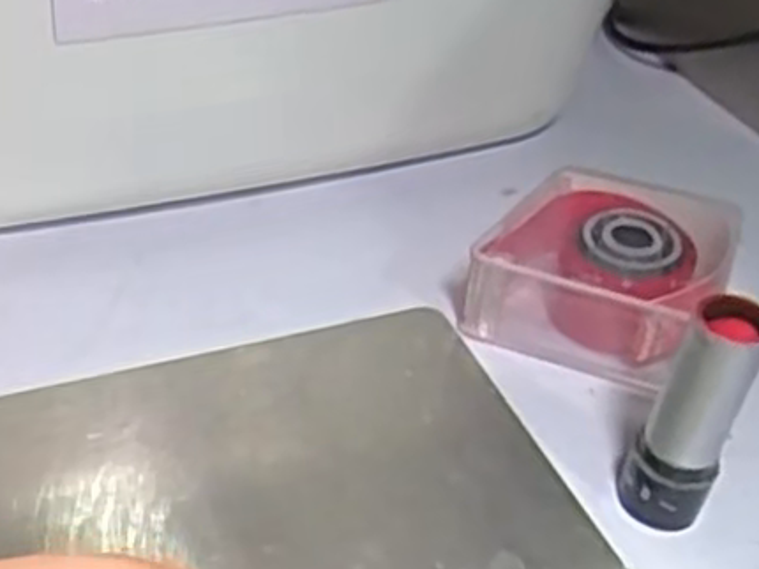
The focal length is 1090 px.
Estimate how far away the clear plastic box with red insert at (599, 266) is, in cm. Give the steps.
Edge pixels: (493, 226), (723, 291)
Real size ≈ 6.6 cm
Size in pixels = √((723 - 493)² + (291 - 226)²) = 239 px
Distance = focal length · real size / size in pixels = 1090 · 6.6 / 239 = 30.1 cm
